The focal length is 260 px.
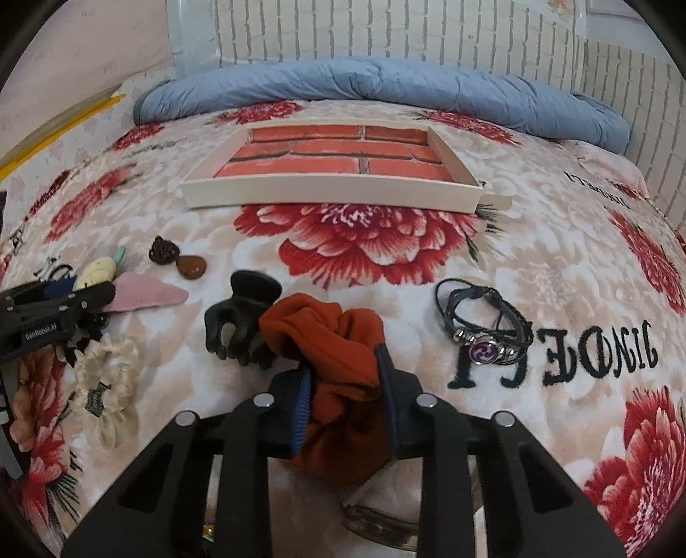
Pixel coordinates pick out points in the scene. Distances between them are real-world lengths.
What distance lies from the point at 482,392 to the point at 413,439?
0.100 m

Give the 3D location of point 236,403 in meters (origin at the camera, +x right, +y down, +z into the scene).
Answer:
(-0.061, 0.070, 0.131)

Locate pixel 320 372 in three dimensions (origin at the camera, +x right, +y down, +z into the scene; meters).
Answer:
(-0.010, 0.037, 0.102)

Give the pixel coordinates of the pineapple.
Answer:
[96, 271]

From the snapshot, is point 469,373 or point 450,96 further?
point 450,96

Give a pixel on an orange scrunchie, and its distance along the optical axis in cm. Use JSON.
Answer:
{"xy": [339, 344], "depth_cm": 10.7}

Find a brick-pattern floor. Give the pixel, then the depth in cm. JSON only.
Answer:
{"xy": [326, 166], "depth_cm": 32.4}

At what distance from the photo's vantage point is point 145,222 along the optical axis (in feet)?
0.837

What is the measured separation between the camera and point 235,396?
13.4 cm

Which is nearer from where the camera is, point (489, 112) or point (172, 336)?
point (172, 336)

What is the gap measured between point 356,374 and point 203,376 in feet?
0.342

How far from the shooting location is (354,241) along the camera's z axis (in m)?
0.230

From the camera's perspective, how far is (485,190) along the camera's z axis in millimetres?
307

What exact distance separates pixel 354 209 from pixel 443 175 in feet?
0.508

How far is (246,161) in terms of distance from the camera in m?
0.346

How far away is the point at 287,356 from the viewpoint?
0.118m

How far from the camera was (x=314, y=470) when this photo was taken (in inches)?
3.77

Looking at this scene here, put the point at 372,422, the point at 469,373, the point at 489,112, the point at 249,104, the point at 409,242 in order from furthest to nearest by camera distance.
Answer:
the point at 249,104 > the point at 489,112 > the point at 409,242 > the point at 469,373 > the point at 372,422

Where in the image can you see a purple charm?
(485, 326)

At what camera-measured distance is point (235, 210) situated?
262 mm

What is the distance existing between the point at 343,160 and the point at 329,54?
100.7 cm
